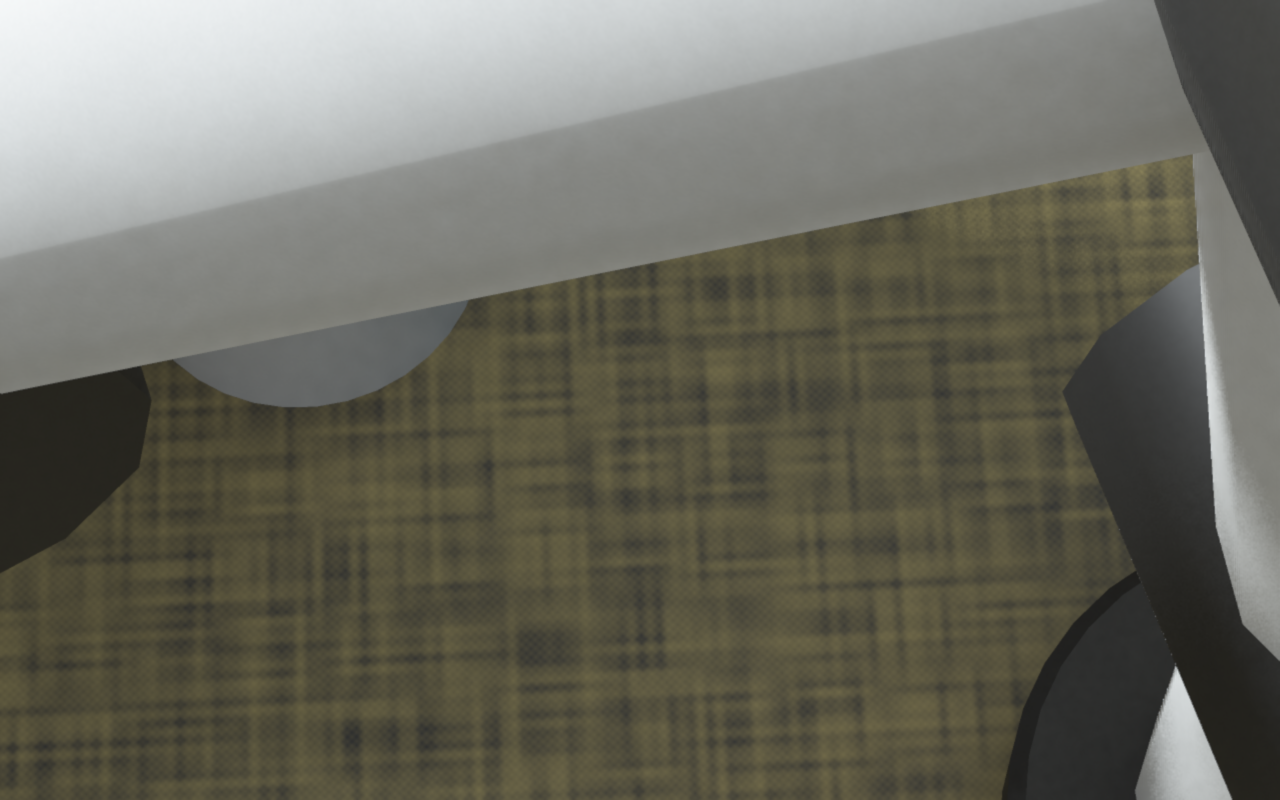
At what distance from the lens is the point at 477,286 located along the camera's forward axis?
18.43 inches

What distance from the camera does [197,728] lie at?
0.884 m

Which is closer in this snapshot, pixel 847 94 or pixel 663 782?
pixel 847 94

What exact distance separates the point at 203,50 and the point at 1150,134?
0.383 feet

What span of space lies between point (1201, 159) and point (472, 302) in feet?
1.480

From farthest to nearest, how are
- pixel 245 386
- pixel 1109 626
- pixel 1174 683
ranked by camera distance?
pixel 245 386
pixel 1109 626
pixel 1174 683

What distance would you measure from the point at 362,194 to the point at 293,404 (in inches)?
18.54

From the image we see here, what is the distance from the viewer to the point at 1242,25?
35.3cm

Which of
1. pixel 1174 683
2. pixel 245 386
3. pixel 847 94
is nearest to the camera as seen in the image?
pixel 847 94

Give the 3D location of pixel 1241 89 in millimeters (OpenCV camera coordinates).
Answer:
(58, -30, 356)

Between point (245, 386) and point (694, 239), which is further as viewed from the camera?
point (245, 386)

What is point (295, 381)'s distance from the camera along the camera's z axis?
0.900 meters

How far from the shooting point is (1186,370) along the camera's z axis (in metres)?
0.666

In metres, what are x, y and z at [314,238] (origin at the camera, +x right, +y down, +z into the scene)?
(-0.040, -0.020, 0.457)

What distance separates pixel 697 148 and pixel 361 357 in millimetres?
480

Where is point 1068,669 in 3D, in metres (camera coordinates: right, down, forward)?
(0.098, 0.062, 0.848)

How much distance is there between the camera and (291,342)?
0.877m

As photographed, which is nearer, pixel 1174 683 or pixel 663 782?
pixel 1174 683

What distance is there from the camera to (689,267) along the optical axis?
3.040ft

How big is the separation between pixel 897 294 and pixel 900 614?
0.276ft

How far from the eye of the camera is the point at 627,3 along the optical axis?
410mm

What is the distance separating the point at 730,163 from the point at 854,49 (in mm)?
28

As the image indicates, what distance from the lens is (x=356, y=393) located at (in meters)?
0.913
